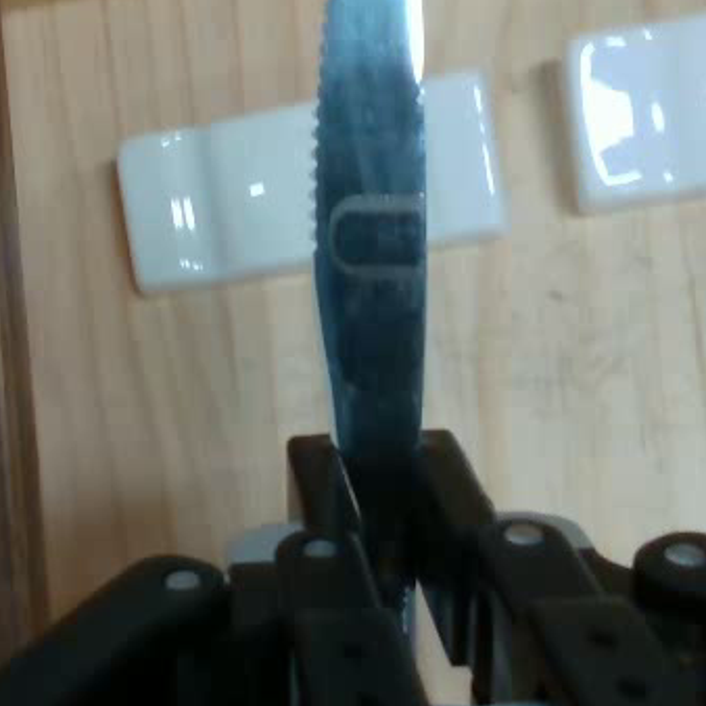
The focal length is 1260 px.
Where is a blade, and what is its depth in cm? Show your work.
Pixel: (370, 107)
Edge pixels: (316, 166), (425, 166)
Span in the image = 425 − 316 = 109 px
True span ≈ 1.5 cm
Depth = focal length × true span / span in the image = 1260 × 1.5 / 109 = 17.3 cm
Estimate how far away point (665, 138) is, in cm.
32.7
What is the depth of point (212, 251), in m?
0.35
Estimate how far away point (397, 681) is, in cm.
11.2
